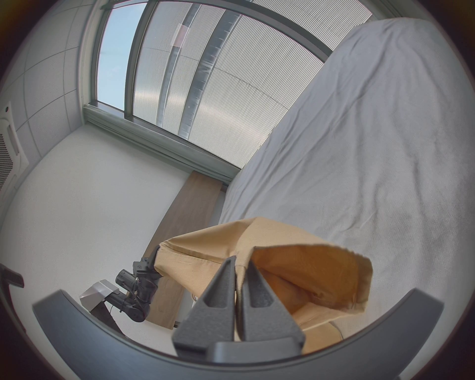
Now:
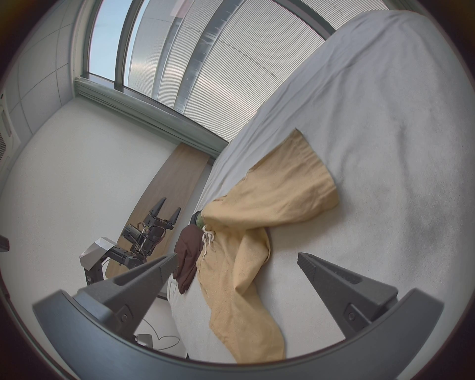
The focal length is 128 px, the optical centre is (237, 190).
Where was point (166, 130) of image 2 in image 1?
[178, 160]
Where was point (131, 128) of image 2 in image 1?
[143, 158]
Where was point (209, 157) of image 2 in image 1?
[222, 184]
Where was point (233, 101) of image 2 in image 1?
[242, 128]
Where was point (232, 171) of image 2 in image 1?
[255, 199]
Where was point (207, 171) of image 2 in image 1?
[221, 198]
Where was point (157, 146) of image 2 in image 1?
[170, 176]
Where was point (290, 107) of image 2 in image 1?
[309, 137]
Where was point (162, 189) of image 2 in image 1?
[178, 218]
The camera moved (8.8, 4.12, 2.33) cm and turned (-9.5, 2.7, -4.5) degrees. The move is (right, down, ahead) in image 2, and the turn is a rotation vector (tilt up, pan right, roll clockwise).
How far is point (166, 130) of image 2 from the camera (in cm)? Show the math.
Same point in image 1: (178, 160)
Lens distortion: too large to triangulate
Depth by eye: about 124.6 cm
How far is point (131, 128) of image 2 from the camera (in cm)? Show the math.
Same point in image 1: (143, 158)
Lens distortion: too large to triangulate
Depth by eye: about 118.3 cm
